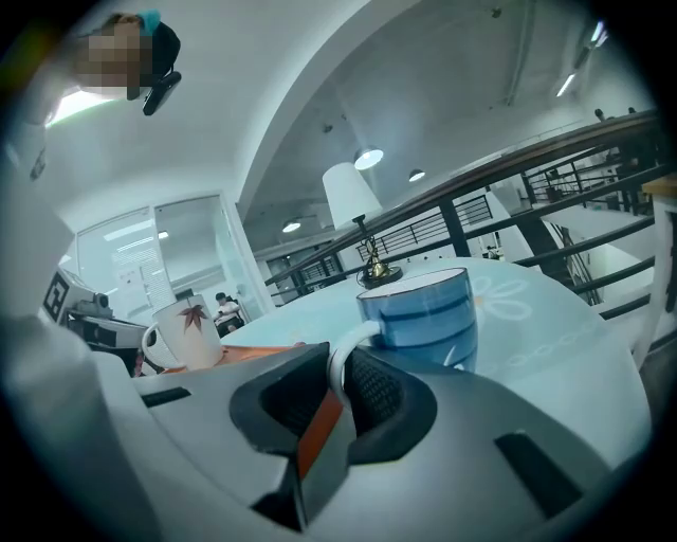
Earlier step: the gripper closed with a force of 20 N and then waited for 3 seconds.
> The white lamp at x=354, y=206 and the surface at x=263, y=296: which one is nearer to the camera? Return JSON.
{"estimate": "white lamp at x=354, y=206"}
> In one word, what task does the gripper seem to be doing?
Grasping
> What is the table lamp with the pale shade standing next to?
The lamp is standing next to a railing with dark bars.
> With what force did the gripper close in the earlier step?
The gripper closed with a force of 20 N.
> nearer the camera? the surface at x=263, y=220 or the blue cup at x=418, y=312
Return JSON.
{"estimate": "blue cup at x=418, y=312"}
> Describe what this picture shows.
A gripper reaches toward a mug on a table with a lamp and another mug, in a bright indoor space with railings.
